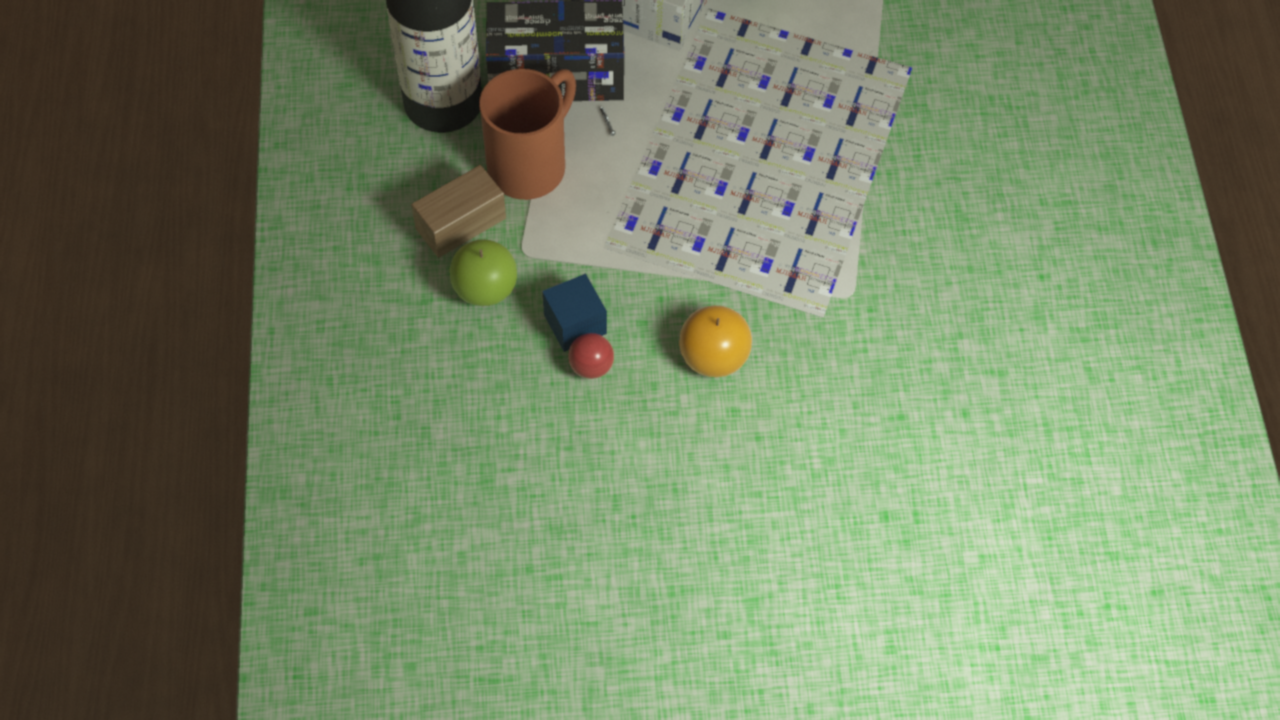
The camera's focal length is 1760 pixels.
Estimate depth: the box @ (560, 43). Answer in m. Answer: approximately 1.62 m
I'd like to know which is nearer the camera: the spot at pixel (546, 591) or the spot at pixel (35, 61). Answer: the spot at pixel (546, 591)
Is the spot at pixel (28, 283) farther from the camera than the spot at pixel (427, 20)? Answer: yep
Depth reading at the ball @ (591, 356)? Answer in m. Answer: approximately 1.51 m
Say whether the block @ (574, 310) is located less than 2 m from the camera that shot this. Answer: yep
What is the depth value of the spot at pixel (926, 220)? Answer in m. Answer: approximately 1.63 m
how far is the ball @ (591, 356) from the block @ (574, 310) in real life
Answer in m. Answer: approximately 0.05 m
